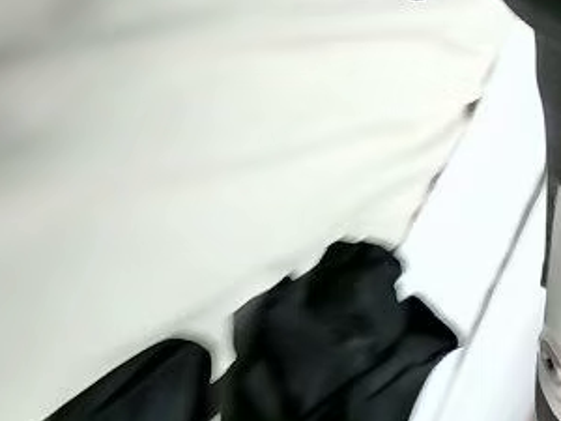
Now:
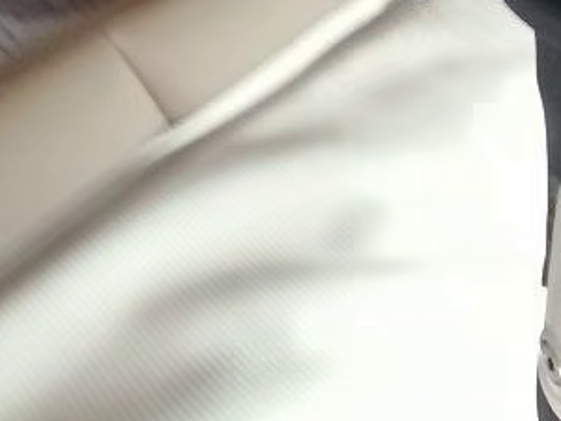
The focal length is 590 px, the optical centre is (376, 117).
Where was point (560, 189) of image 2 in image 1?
on the gripper
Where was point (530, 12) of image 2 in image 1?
on the gripper
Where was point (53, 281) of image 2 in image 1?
out of view
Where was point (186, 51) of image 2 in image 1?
out of view
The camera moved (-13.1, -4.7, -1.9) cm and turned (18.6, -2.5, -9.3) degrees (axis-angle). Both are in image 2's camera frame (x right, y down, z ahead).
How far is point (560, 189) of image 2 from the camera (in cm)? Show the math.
Same point in image 1: it moves with the camera, so can't triangulate
Depth by eye ≈ 8.0 cm
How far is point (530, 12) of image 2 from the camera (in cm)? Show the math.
Same point in image 1: it moves with the camera, so can't triangulate
Depth by eye ≈ 6.8 cm
